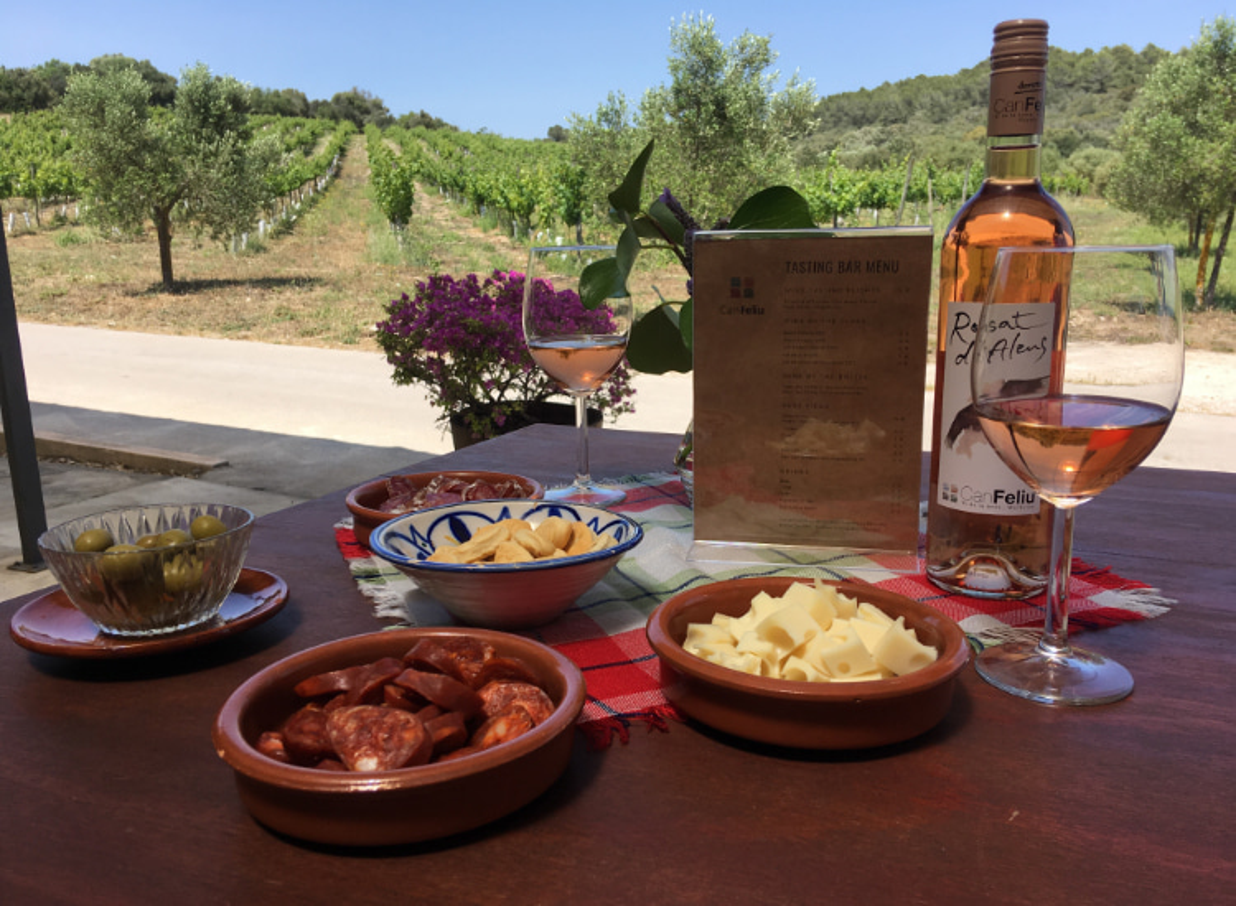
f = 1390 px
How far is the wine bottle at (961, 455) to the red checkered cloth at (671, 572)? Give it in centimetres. 18.8 cm
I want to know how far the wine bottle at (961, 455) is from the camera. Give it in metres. 0.754 m
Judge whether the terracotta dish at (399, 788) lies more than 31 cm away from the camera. Yep
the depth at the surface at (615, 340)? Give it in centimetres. 96.9 cm
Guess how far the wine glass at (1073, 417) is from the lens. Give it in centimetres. 64.0 cm
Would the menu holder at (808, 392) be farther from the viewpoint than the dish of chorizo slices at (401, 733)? Yep
